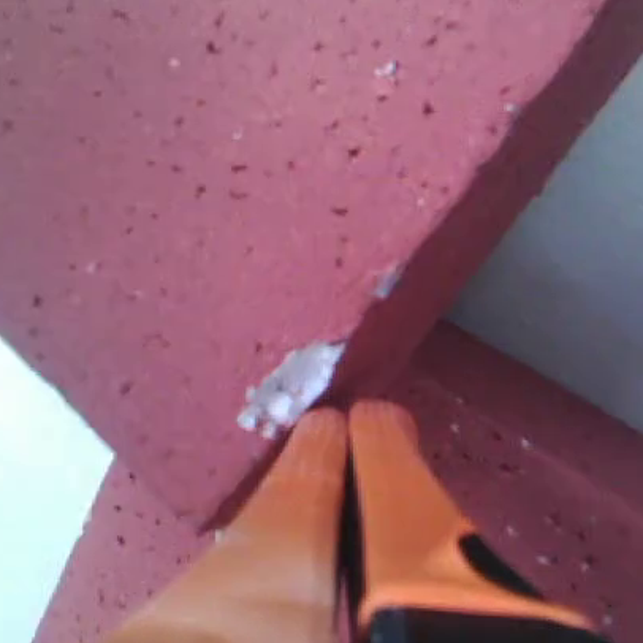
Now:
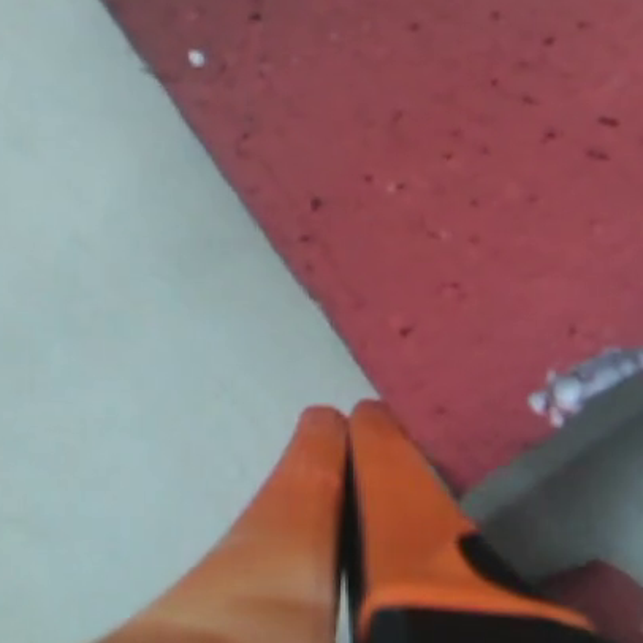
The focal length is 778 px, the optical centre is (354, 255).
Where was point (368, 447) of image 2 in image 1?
on the gripper
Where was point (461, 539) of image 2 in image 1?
on the gripper
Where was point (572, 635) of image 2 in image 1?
on the gripper
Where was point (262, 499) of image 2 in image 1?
on the gripper
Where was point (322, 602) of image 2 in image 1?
on the gripper
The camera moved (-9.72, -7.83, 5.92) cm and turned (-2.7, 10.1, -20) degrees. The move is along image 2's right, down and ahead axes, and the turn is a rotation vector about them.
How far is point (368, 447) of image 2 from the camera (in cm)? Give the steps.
Same point in image 1: it moves with the camera, so can't triangulate
Depth ≈ 9.9 cm
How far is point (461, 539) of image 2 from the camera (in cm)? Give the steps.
Same point in image 1: it moves with the camera, so can't triangulate
Depth ≈ 8.0 cm
